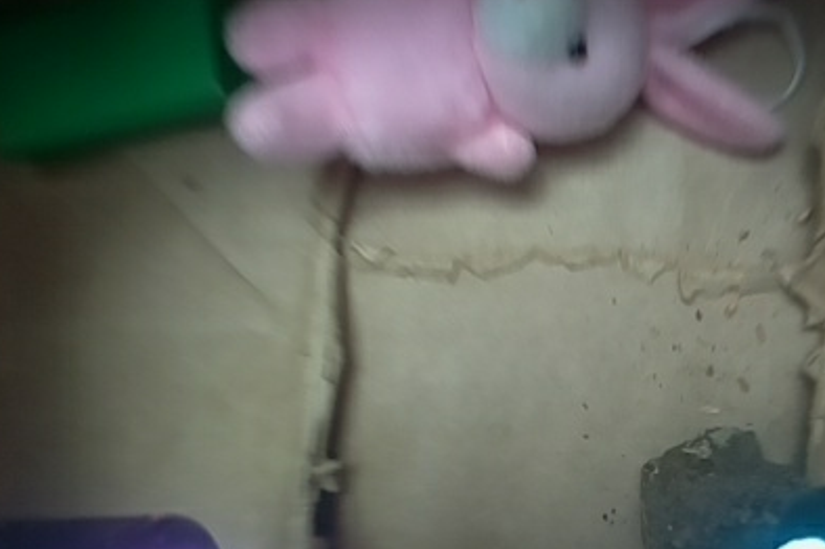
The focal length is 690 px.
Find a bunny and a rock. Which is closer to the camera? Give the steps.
Bunny: at (505, 55), depth ≈ 12.2 cm
Rock: at (715, 506), depth ≈ 15.1 cm
Depths: 12.2 < 15.1
Closer: bunny
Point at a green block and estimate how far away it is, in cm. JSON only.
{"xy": [109, 63], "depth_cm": 14.7}
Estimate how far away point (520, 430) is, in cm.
16.0
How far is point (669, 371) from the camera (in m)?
0.156
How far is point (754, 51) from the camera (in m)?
0.151
